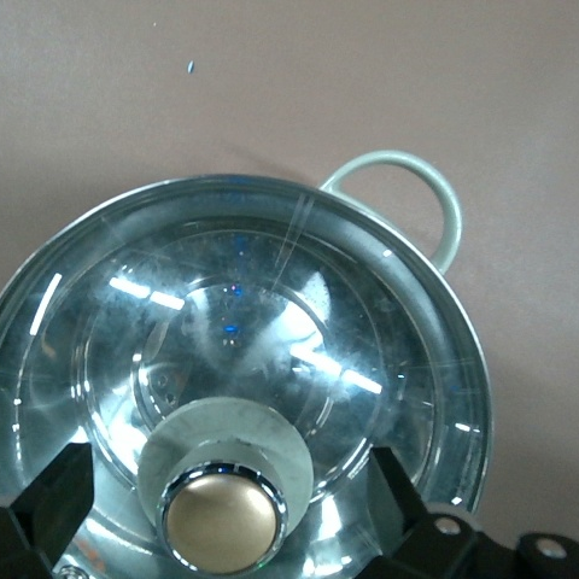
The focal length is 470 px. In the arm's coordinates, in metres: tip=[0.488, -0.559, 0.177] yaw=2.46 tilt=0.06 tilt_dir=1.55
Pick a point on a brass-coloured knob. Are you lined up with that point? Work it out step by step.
Brass-coloured knob: at (223, 524)
Spot straight below the gripper: (231, 471)
Gap right in the picture ≈ -0.003 m
Gap up in the picture ≈ -0.011 m
Picture right, in the arm's axes = (cos(yaw), sin(yaw)) = (cos(2.46), sin(2.46)) = (-0.777, 0.630)
Picture up, in the arm's axes = (-sin(yaw), cos(yaw)) = (-0.630, -0.777)
Move = gap right × picture right + gap up × picture up = -0.003 × (-0.777, 0.630) + (-0.011) × (-0.630, -0.777) = (0.009, 0.007) m
New position = tip + move = (0.488, -0.559) + (0.009, 0.007) = (0.497, -0.552) m
Length of the move = √(0.009² + 0.007²) = 0.011 m
Lined up (within 0.02 m)? 0.011 < 0.02, so yes
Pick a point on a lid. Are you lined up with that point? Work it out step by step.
Lid: at (191, 286)
Spot straight below the gripper: (231, 471)
Gap right in the picture ≈ -0.025 m
Gap up in the picture ≈ 0.053 m
Picture right, in the arm's axes = (cos(yaw), sin(yaw)) = (cos(2.46), sin(2.46)) = (-0.777, 0.630)
Picture up, in the arm's axes = (-sin(yaw), cos(yaw)) = (-0.630, -0.777)
Move = gap right × picture right + gap up × picture up = -0.025 × (-0.777, 0.630) + 0.053 × (-0.630, -0.777) = (-0.014, -0.057) m
New position = tip + move = (0.488, -0.559) + (-0.014, -0.057) = (0.474, -0.616) m
Length of the move = √((-0.014)² + (-0.057)²) = 0.059 m
Lined up (within 0.02 m)? 0.059 ≥ 0.02, so no
